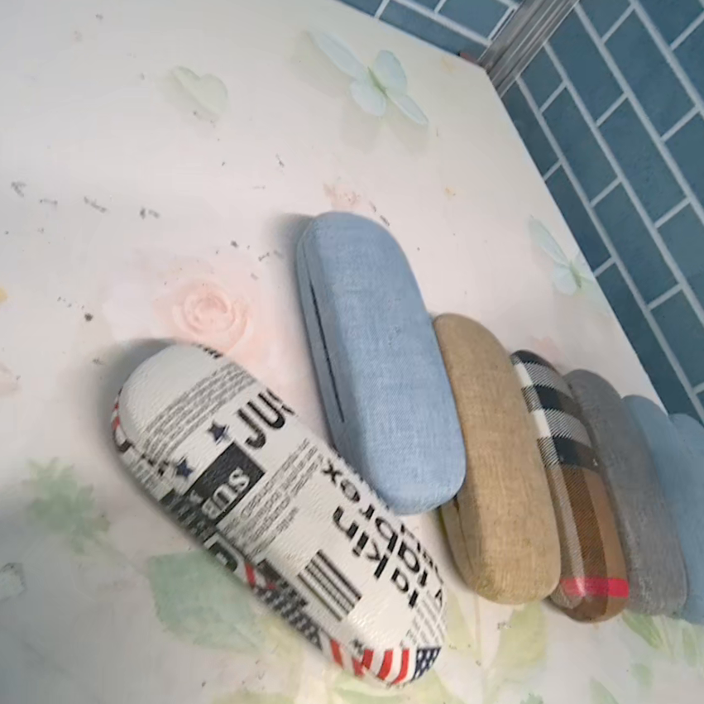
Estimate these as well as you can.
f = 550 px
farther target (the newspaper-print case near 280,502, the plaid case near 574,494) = the plaid case
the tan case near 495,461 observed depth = 0.283 meters
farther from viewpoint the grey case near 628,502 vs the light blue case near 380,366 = the grey case
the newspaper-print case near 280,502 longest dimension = 0.156 meters
